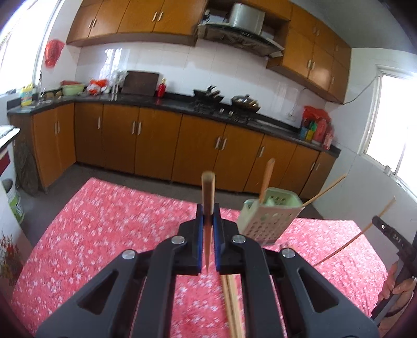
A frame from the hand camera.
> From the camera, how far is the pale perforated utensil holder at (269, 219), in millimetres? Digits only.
309
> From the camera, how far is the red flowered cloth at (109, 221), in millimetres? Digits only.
308
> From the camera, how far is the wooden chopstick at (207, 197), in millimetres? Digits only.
98
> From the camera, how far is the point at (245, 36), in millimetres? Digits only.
1036
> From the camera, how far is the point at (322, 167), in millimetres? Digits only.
1574
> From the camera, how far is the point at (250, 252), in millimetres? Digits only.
66
